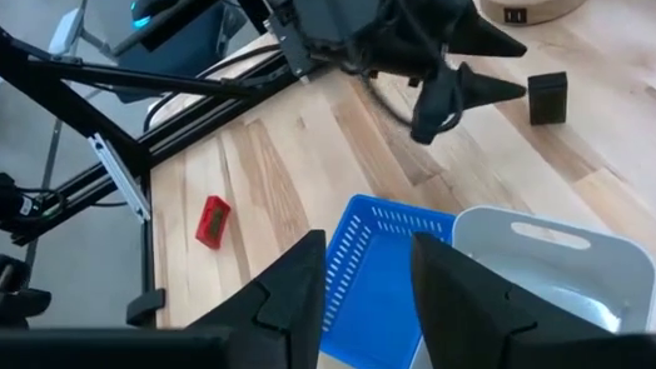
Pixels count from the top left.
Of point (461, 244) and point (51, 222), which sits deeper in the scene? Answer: Point (51, 222) sits farther back.
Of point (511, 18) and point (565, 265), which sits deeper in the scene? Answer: Point (511, 18) sits farther back.
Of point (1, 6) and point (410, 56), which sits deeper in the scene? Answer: Point (1, 6) sits farther back.
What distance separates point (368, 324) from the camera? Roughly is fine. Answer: Looks like 40 cm.
